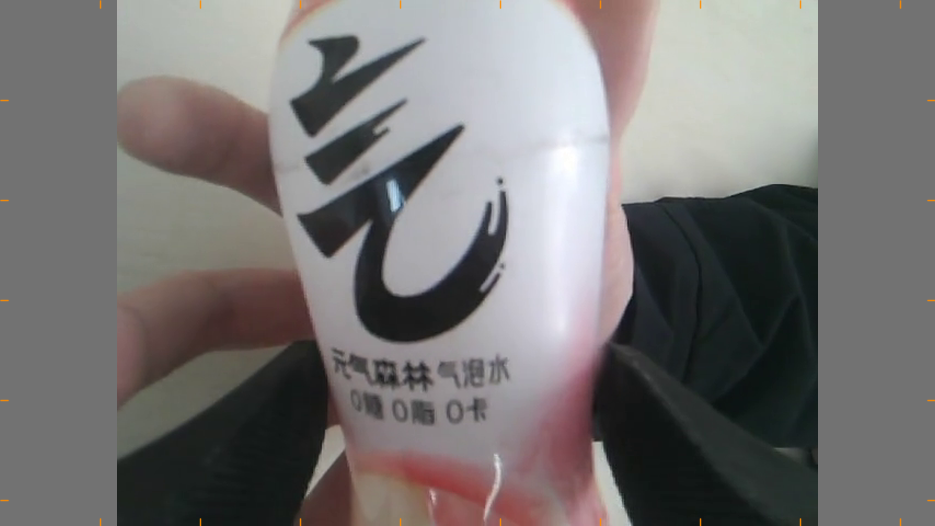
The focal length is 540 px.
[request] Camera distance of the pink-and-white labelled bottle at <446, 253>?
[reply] The camera is 3.2 inches from the pink-and-white labelled bottle at <446, 253>.
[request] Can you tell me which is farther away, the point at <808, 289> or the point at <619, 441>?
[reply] The point at <808, 289>.
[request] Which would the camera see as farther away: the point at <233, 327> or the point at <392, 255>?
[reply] The point at <233, 327>, I'd say.
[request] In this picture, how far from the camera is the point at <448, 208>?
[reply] 3.1 inches from the camera.
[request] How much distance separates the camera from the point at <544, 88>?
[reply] Somewhere near 3.1 inches.
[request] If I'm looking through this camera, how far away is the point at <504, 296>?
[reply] 3.3 inches.
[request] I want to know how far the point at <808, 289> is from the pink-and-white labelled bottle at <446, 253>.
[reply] Somewhere around 7.9 inches.
